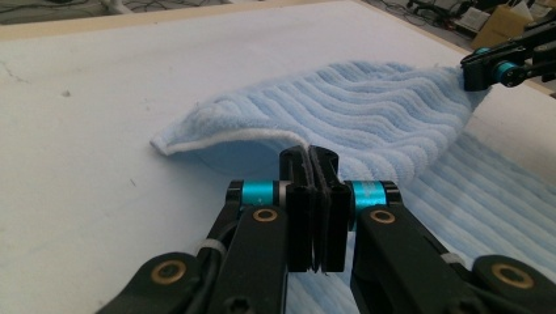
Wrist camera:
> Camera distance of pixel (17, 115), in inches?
7.3 in
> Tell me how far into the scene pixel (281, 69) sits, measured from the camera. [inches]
11.8 in
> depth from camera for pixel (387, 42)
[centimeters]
42.8 cm
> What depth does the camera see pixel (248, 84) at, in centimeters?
26.8 cm
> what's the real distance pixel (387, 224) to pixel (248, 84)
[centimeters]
22.4 cm
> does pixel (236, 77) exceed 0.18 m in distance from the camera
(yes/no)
Yes
